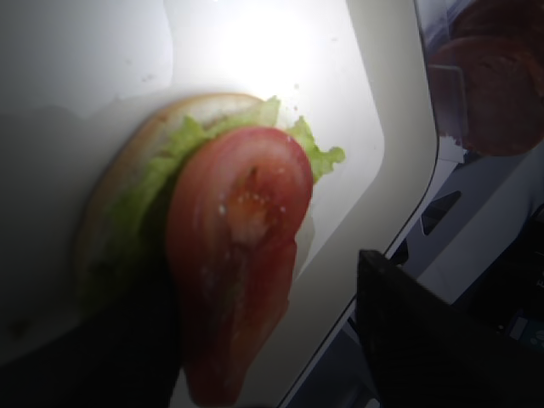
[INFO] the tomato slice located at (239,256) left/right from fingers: 1.0 cm to the left
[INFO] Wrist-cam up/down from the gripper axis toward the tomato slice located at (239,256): up
